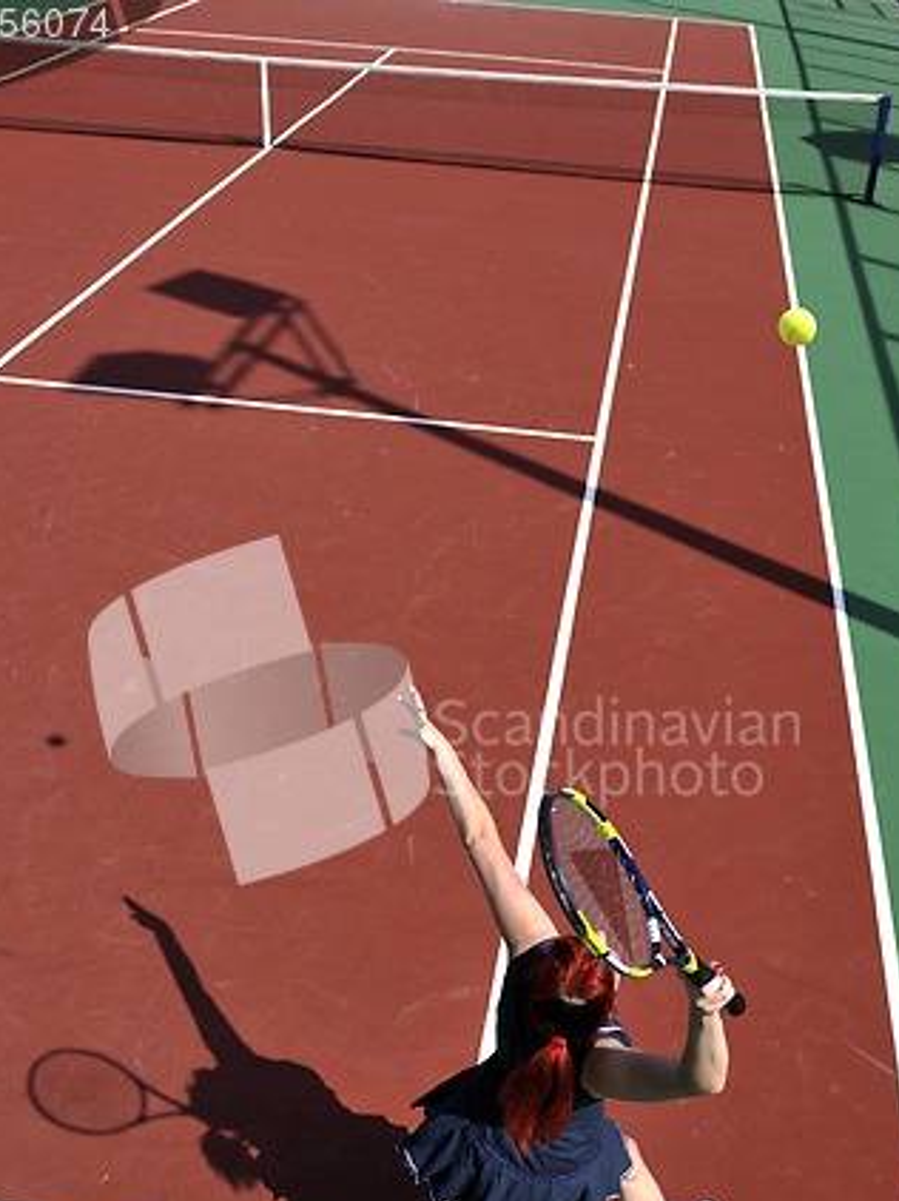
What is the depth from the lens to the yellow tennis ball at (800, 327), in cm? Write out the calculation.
Edge pixels: (797, 306), (797, 348)
Actual size across the view ~ 30.0 cm
Size in pixels = 348 - 306 = 42 px
Focal length ~ 1470 px
Depth = focal length * actual size / size in pixels = 1470 * 30.0 / 42 = 1050.0 cm
